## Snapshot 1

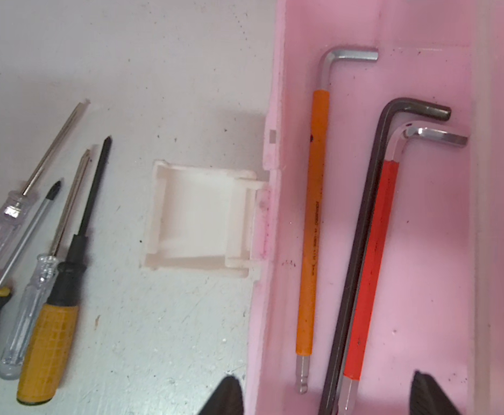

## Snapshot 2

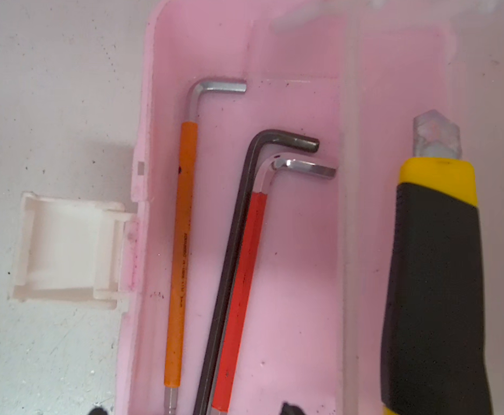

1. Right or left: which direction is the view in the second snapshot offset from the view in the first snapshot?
Right.
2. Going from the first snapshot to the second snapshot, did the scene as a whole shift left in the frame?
Yes.
